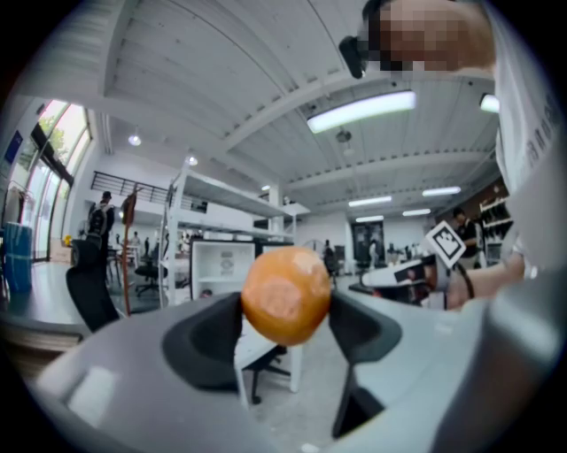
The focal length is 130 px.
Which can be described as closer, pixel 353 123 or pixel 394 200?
pixel 353 123

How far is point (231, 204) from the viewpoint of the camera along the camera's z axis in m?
1.965

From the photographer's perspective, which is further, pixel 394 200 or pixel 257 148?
pixel 394 200

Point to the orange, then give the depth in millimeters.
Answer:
(286, 295), 74 millimeters

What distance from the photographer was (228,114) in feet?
4.504

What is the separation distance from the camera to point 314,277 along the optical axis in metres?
0.084

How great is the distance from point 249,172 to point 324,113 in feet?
5.689

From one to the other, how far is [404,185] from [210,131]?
4853mm

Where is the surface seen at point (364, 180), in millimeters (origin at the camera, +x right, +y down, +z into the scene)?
(2062, -1197, 3044)

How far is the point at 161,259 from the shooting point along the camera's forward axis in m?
1.131

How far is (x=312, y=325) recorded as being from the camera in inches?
2.96

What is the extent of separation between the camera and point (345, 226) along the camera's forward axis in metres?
4.893

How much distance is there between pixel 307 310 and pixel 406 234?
660.6 cm

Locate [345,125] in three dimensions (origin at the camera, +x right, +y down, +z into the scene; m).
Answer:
(0.870, -1.439, 1.527)

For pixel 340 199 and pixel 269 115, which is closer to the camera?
pixel 269 115

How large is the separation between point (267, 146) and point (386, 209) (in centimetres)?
508.7

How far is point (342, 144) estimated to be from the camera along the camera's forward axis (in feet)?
6.361

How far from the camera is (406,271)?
0.159 meters
